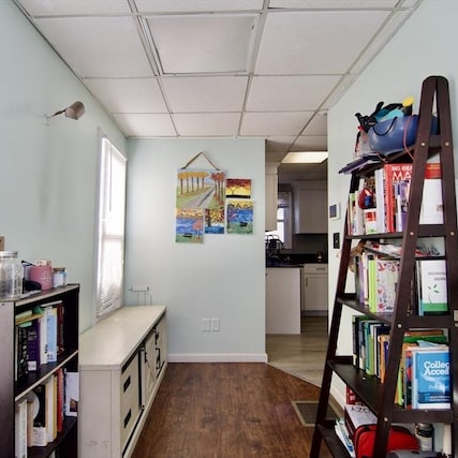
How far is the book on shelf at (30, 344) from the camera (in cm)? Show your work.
Edges: (33, 318), (33, 371)
True size ≈ 24.1 cm
Size in pixels = 371 - 318 = 53 px
Focal length ≈ 320 px
Depth = focal length * true size / size in pixels = 320 * 24.1 / 53 = 145.5 cm
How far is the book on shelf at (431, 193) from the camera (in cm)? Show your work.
Edges: (431, 162), (431, 224)
True size ≈ 26.6 cm
Size in pixels = 224 - 162 = 62 px
Depth = focal length * true size / size in pixels = 320 * 26.6 / 62 = 137.3 cm
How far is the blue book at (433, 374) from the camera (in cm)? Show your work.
Edges: (431, 346), (430, 409)
True size ≈ 26.2 cm
Size in pixels = sqrt((431 - 430)^2 + (409 - 346)^2) = 63 px
Depth = focal length * true size / size in pixels = 320 * 26.2 / 63 = 133.1 cm
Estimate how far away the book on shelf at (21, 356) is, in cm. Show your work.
Edges: (21, 325), (21, 377)
True size ≈ 21.9 cm
Size in pixels = 377 - 325 = 52 px
Depth = focal length * true size / size in pixels = 320 * 21.9 / 52 = 134.8 cm
